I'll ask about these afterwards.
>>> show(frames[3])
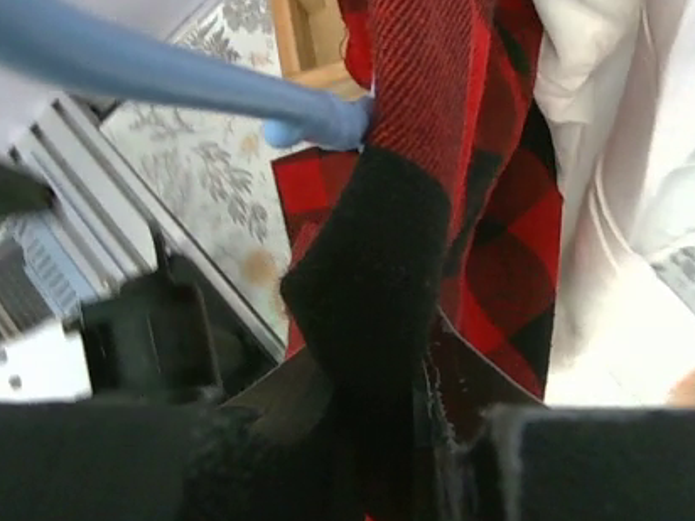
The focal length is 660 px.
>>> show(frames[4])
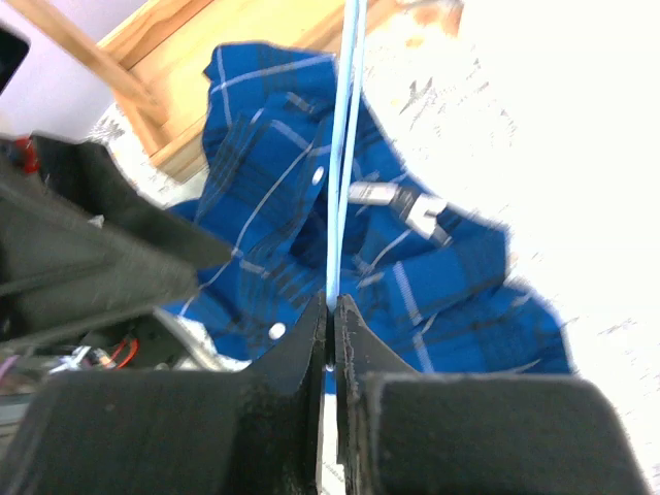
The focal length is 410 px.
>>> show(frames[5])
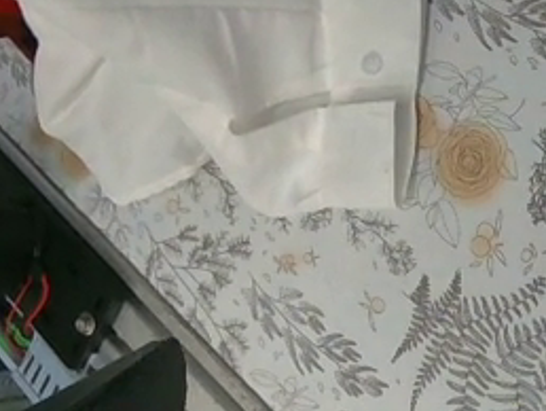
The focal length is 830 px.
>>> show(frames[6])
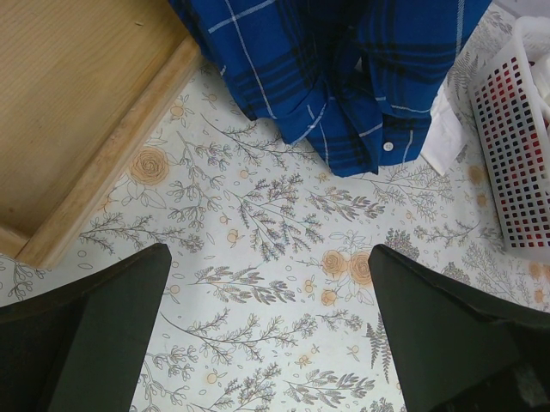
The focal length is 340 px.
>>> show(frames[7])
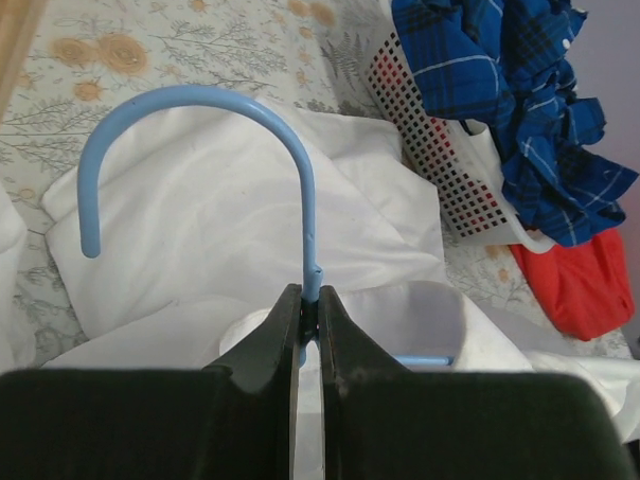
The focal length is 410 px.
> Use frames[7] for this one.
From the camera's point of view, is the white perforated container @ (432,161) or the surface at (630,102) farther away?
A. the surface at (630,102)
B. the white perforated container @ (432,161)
A.
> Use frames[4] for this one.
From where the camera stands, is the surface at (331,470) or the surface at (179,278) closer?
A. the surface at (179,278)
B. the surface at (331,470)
A.
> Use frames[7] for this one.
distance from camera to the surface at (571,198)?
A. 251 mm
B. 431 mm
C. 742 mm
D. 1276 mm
B.
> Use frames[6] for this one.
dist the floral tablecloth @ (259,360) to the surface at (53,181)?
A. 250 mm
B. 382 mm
A.
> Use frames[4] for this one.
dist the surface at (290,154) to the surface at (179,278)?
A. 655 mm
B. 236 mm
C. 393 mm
B.
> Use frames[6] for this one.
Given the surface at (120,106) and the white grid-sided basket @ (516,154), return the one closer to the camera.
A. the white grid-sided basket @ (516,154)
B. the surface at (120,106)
B.
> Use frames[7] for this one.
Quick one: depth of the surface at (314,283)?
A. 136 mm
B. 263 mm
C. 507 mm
A.
